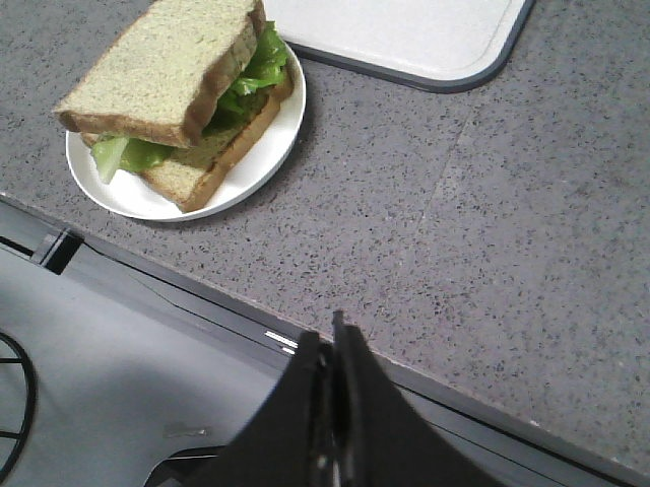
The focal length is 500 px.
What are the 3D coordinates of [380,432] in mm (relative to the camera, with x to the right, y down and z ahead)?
(8, 29, 72)

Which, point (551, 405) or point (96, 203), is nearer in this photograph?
point (551, 405)

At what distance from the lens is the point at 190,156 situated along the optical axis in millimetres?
350

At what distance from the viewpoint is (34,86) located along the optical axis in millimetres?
440

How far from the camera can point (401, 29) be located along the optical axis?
0.392 m

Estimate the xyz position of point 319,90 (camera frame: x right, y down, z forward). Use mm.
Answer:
(-2, -109, 387)

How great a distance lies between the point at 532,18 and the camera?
384mm

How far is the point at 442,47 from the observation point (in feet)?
1.236

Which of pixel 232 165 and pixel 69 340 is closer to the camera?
pixel 232 165

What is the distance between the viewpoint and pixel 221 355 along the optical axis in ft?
3.934

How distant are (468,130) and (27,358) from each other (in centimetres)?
131.5

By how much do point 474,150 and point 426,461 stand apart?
11.90 inches

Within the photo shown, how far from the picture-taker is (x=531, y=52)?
1.213 ft

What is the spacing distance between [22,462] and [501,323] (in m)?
1.284

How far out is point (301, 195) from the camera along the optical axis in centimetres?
34.7

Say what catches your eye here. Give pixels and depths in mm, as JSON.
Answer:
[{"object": "white plate", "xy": [258, 163], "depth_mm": 355}, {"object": "white cutting board", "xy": [406, 30], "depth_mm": 390}]

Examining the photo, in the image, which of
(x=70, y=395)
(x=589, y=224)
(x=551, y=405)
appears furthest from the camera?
(x=70, y=395)

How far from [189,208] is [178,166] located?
0.032 meters
